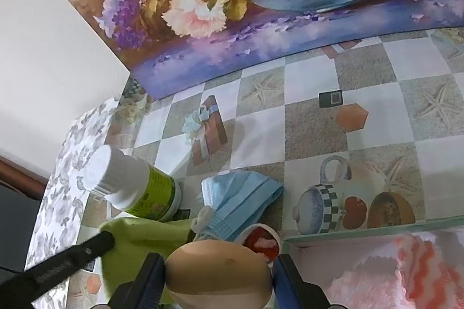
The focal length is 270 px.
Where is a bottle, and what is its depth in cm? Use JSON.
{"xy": [135, 188], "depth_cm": 25.5}
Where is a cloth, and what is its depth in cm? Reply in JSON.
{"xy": [137, 238], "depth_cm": 23.0}
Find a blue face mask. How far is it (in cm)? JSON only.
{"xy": [238, 196], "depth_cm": 22.2}
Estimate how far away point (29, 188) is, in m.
1.29
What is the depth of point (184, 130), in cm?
35.5
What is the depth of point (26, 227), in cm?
121.2
